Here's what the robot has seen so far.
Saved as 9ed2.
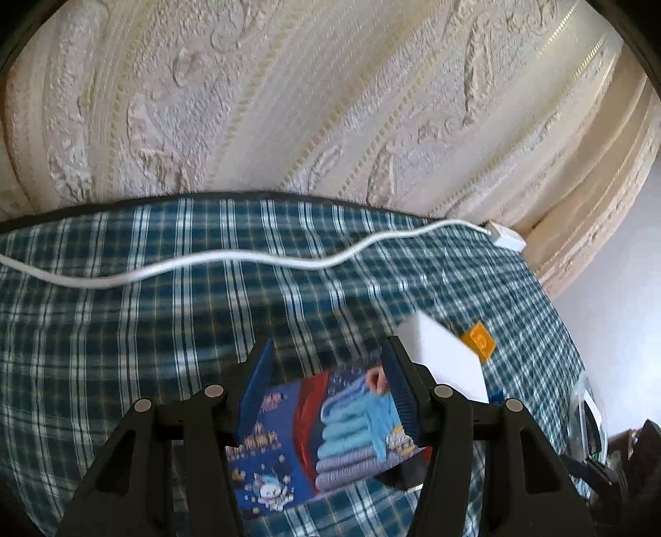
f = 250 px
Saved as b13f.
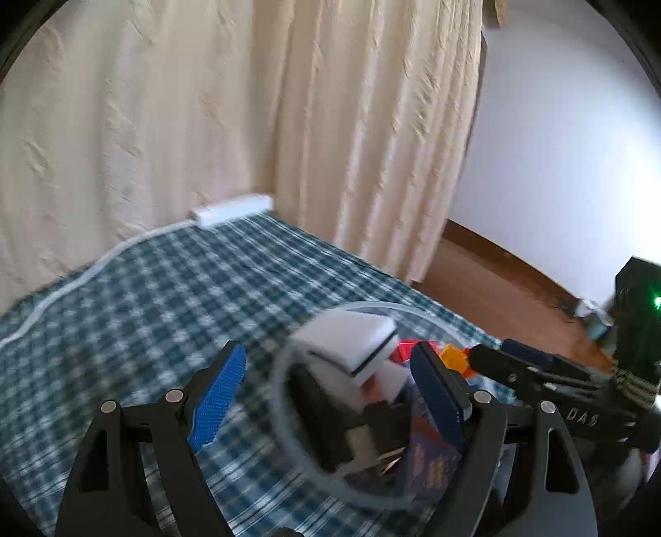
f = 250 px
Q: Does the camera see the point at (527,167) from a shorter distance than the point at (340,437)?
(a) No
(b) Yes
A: (a) No
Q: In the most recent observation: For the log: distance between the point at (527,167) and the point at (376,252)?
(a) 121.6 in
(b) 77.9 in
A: (b) 77.9 in
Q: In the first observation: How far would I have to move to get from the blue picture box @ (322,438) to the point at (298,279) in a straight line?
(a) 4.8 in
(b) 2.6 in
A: (a) 4.8 in
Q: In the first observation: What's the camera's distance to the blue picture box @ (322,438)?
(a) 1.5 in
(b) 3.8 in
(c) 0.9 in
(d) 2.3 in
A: (b) 3.8 in
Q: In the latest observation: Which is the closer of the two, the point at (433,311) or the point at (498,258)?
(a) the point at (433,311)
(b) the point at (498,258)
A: (a) the point at (433,311)
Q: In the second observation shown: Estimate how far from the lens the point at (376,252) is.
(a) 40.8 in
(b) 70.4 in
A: (a) 40.8 in
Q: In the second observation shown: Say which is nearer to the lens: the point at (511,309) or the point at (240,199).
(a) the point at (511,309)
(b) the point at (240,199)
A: (b) the point at (240,199)
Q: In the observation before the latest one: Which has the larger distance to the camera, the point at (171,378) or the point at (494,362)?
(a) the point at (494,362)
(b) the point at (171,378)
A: (a) the point at (494,362)
